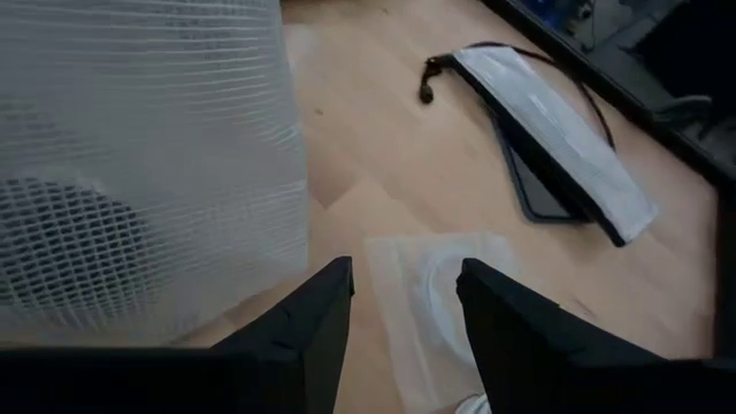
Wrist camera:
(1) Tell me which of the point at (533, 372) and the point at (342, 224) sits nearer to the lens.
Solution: the point at (533, 372)
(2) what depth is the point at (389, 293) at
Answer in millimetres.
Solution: 228 mm
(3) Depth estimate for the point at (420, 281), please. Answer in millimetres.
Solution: 240 mm
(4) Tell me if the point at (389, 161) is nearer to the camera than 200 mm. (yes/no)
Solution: no
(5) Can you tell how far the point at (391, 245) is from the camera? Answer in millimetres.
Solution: 246 mm
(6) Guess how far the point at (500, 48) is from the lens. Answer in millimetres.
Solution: 415 mm
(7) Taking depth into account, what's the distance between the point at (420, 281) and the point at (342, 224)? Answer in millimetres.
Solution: 62 mm
